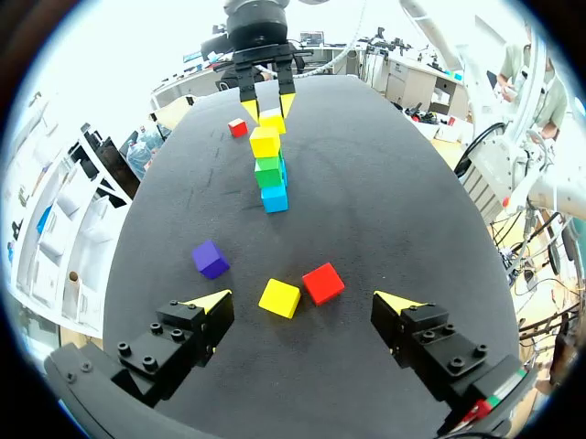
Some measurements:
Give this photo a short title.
Robot grippers and colourful cubes
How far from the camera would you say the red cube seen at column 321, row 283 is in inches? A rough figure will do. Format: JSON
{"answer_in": 7}
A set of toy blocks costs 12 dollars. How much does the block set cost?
The block set costs 12 dollars.
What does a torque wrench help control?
How tightly a bolt is turned
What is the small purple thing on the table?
It is a purple cube.
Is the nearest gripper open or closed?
The nearest gripper is open, with its jaws spread apart.
